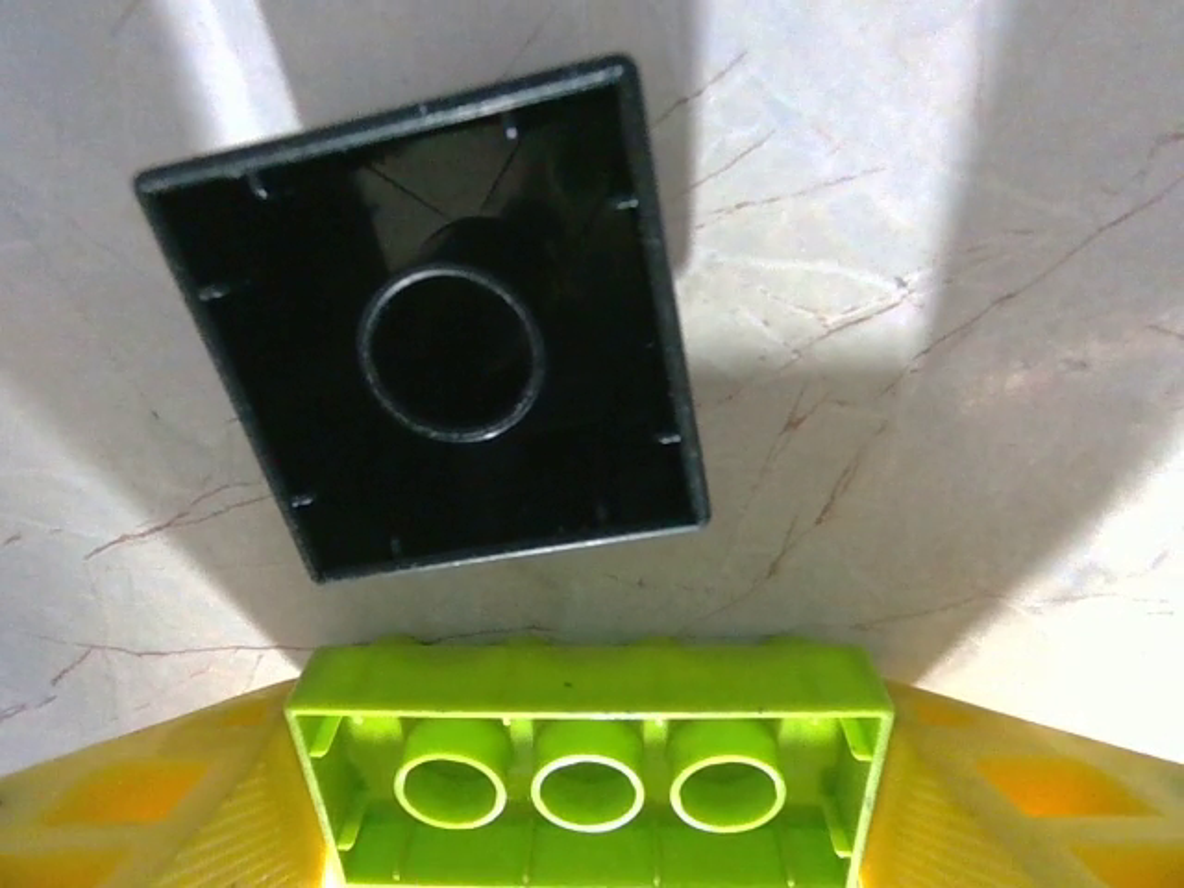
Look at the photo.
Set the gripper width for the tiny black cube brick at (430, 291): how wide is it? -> 3.1cm
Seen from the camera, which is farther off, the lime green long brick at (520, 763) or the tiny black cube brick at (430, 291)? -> the lime green long brick
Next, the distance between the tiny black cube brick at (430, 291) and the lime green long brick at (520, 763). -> 6.3cm
